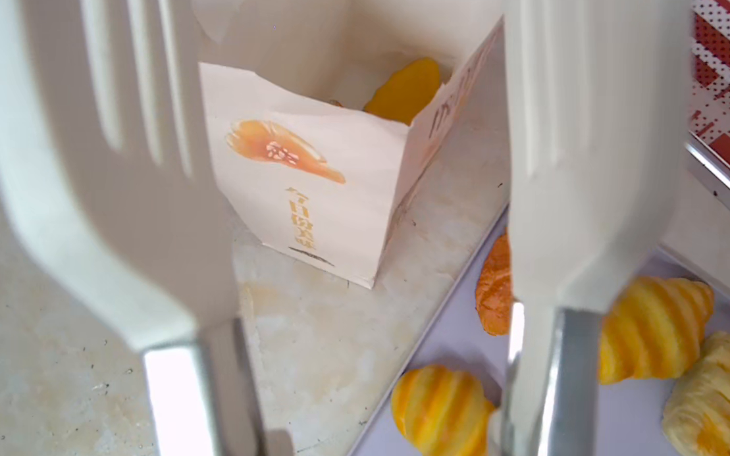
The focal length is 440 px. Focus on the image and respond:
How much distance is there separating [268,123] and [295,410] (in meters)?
0.263

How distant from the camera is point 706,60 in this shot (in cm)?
42.2

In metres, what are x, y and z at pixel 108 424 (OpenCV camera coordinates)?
(-0.203, 0.146, 0.371)

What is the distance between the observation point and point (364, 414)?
37.2cm

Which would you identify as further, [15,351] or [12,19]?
[15,351]

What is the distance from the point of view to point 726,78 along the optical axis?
419 mm

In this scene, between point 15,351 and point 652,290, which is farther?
point 15,351

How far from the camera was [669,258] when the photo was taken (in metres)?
0.398

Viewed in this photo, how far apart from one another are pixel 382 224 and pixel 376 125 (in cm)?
9.0

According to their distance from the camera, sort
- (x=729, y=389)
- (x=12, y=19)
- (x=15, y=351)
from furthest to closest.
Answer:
(x=15, y=351), (x=729, y=389), (x=12, y=19)

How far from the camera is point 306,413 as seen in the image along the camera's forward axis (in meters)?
0.372

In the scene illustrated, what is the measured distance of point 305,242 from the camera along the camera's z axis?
0.322m

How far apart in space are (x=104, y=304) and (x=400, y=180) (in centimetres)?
14.6

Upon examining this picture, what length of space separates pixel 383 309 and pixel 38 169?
36.0cm

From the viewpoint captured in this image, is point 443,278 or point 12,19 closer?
point 12,19

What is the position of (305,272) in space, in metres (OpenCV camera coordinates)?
(-0.052, 0.037, 0.405)

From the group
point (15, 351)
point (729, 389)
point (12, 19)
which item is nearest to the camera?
point (12, 19)

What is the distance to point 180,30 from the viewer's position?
6.2 cm

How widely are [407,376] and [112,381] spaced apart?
241 millimetres

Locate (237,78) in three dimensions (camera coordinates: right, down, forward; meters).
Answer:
(-0.043, -0.049, 0.156)

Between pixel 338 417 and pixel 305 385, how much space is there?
3.6cm

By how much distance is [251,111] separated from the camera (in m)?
0.176

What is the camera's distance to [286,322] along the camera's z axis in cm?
39.3
